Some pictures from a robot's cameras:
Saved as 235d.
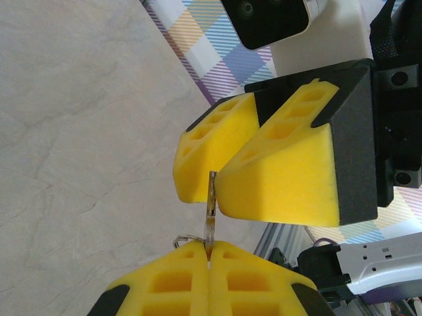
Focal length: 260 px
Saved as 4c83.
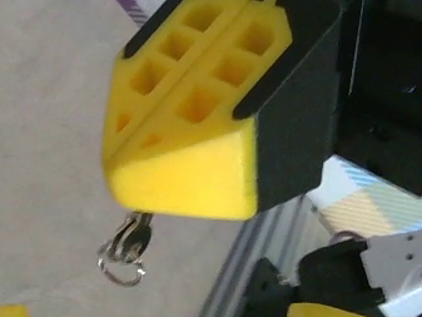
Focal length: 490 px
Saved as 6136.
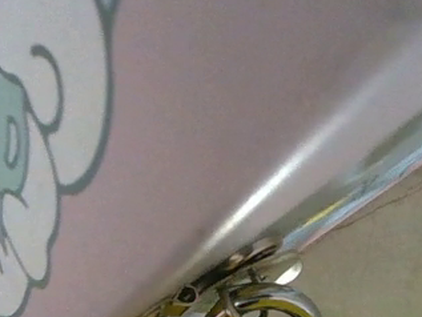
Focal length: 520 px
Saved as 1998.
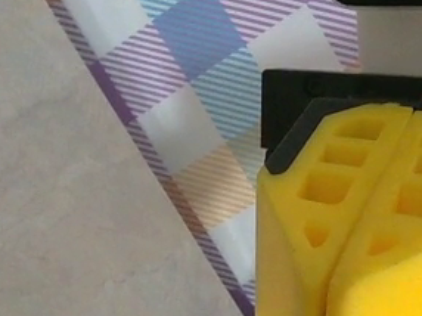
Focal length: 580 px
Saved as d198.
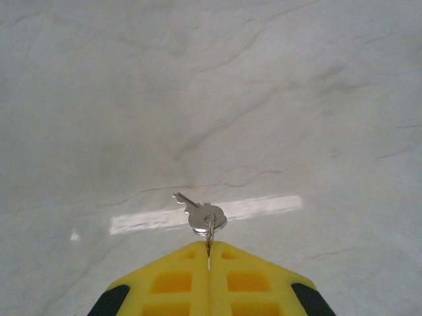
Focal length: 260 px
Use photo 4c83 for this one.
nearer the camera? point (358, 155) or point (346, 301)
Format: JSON {"answer": "point (358, 155)"}
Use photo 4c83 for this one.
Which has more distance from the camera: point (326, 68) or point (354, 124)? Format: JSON {"answer": "point (354, 124)"}
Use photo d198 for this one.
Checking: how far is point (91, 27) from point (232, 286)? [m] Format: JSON {"answer_m": 0.118}
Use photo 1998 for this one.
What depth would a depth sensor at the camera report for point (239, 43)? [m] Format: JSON {"answer_m": 0.737}
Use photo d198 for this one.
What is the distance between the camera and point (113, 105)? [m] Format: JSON {"answer_m": 0.122}
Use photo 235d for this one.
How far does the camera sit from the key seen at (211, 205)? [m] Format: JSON {"answer_m": 0.092}
